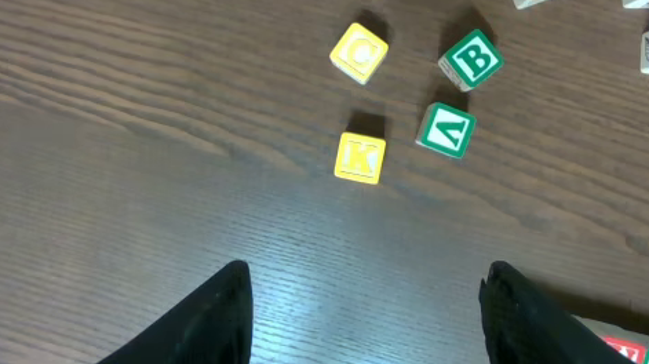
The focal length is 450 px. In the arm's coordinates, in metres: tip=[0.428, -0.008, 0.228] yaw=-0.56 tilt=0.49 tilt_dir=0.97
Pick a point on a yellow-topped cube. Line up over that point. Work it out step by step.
Yellow-topped cube: at (363, 149)
Where the gripper would land: (356, 185)
Offset right in the image ≈ 0.005 m
Offset up in the image ≈ 0.027 m
Image right, in the arm's axes = (cos(yaw), sin(yaw)) = (cos(-0.56), sin(-0.56)) = (0.847, -0.531)
Image up, in the arm's axes = (-sin(yaw), cos(yaw)) = (0.531, 0.847)
Move = offset right × image right + offset up × image up = 0.005 × (0.847, -0.531) + 0.027 × (0.531, 0.847) = (0.019, 0.020) m
Goal = tip + move = (0.428, -0.008) + (0.019, 0.020) = (0.447, 0.012) m
Length of the move = √(0.019² + 0.020²) = 0.028 m
Lined up before the move (within 0.02 m)? 0.028 ≥ 0.02, so no
